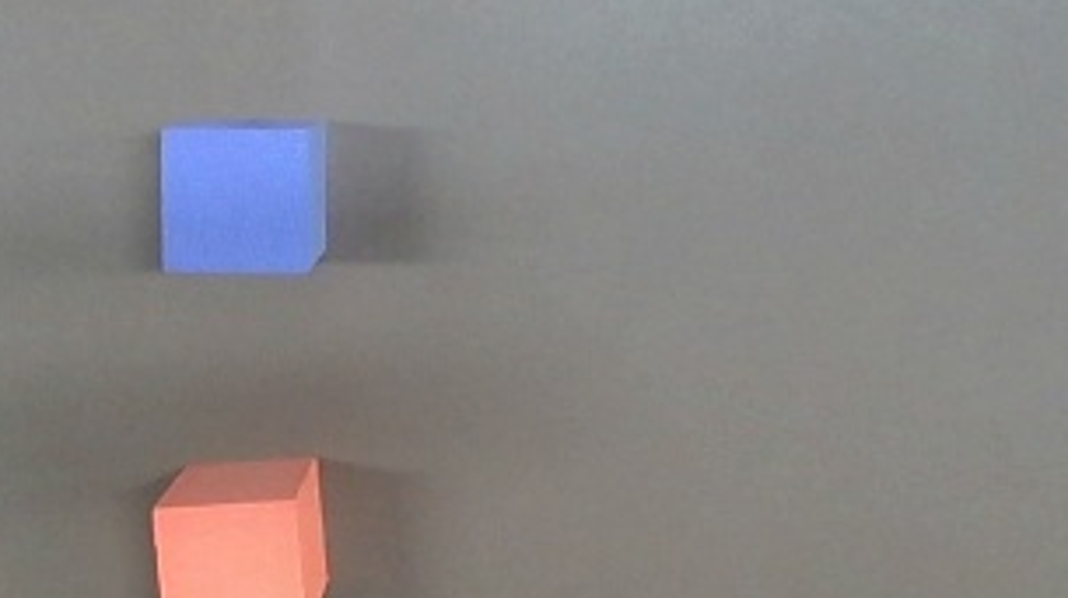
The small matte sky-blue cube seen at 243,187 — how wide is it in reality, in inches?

Side to side, the width of the small matte sky-blue cube seen at 243,187 is about 2.6 inches.

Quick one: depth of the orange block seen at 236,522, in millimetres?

From where the picture was taken, the orange block seen at 236,522 is about 571 millimetres away.

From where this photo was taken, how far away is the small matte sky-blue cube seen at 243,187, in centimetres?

Seen from the camera, the small matte sky-blue cube seen at 243,187 lies at a depth of 55.2 centimetres.

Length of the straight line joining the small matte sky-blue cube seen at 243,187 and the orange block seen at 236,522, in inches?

The distance separating the small matte sky-blue cube seen at 243,187 and the orange block seen at 236,522 is roughly 5.7 inches.

